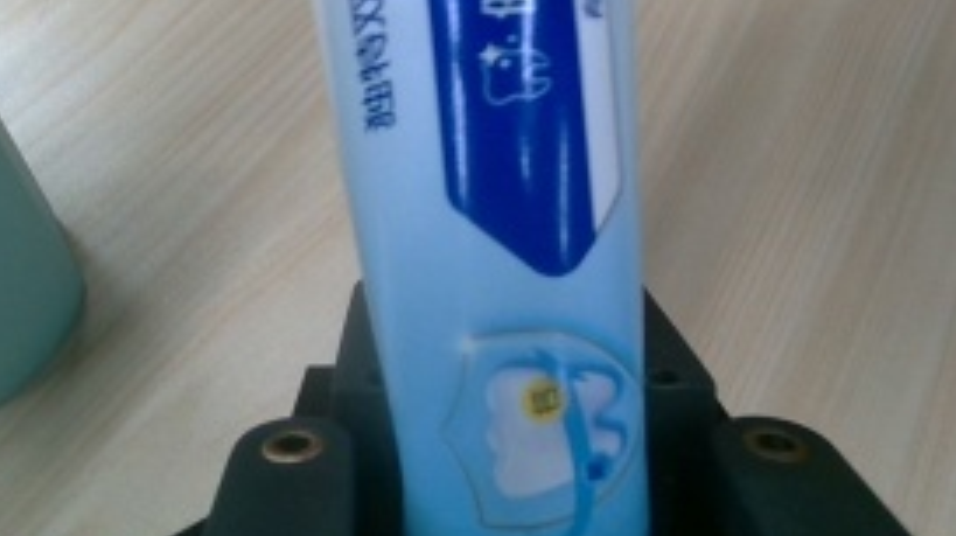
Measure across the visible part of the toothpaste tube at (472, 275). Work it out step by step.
Physical size ≈ 2.4 cm
Edges: (366, 279), (639, 269)
Apparent size = √((639 − 366)² + (279 − 269)²) = 273 px
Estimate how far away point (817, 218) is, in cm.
21.0
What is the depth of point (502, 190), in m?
0.06
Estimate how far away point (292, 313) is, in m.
0.20
